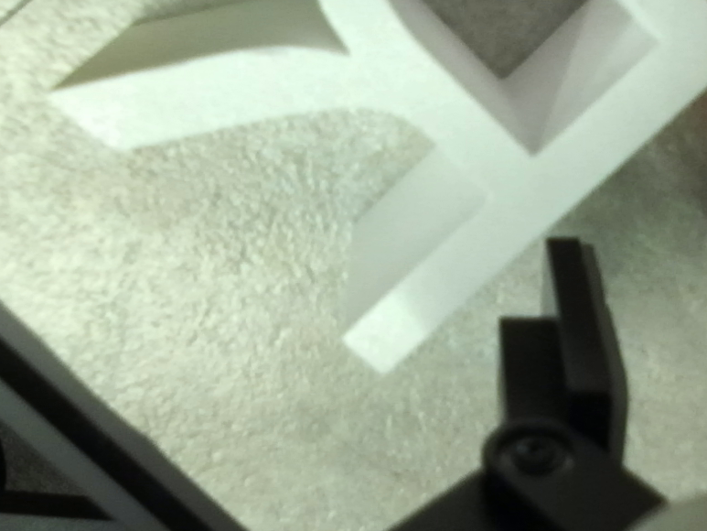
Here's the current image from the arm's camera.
The 3D distance between the white letter seen at (x=658, y=1) and the spot at pixel (x=456, y=401) comes to nine centimetres.
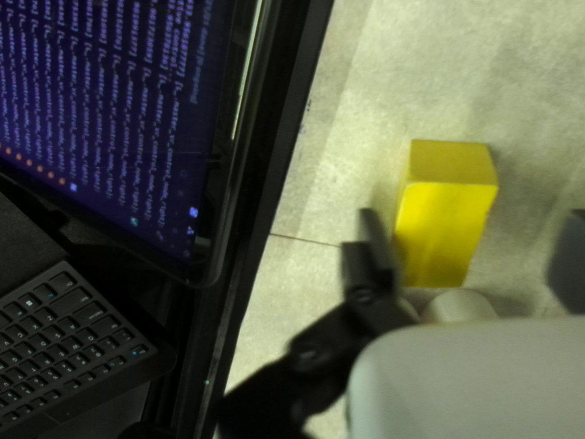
The 3D distance between the black keyboard seen at (x=26, y=349) and the yellow block seen at (x=444, y=220) comes to forty-four centimetres.
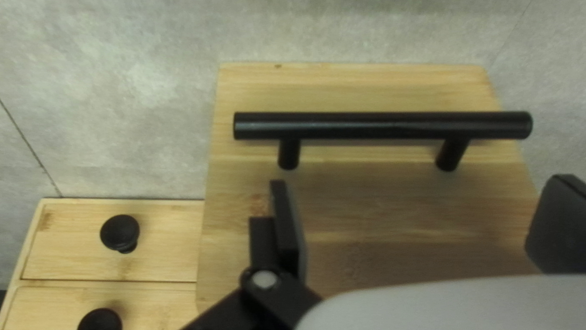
The 3D distance between the black bar handle seen at (x=382, y=125) and the spot at pixel (x=584, y=215) comes to nine centimetres.
